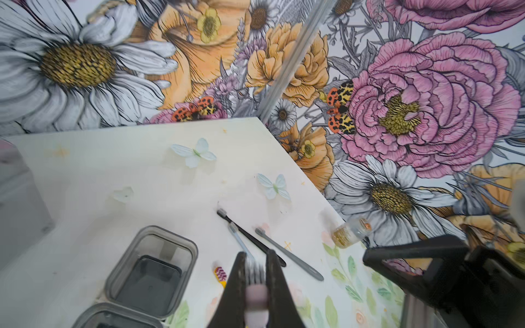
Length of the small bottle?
10.3 cm
